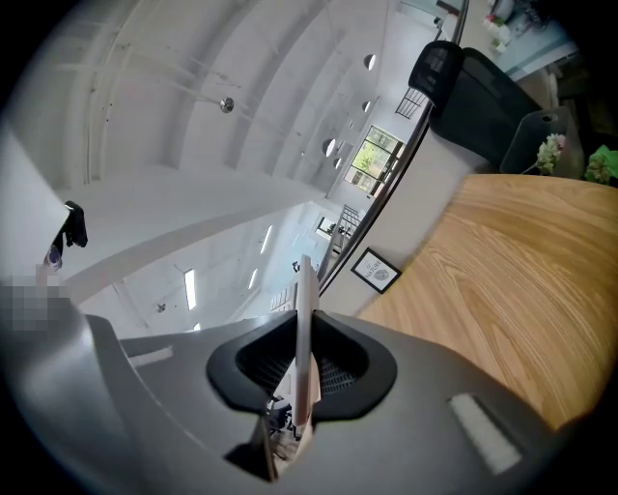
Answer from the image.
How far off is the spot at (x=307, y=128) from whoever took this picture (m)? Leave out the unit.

3.97

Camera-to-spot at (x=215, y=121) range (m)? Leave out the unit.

1.85

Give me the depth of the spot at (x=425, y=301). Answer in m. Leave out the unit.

0.39

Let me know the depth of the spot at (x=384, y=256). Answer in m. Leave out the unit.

0.65

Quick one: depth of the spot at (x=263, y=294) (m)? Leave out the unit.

6.40

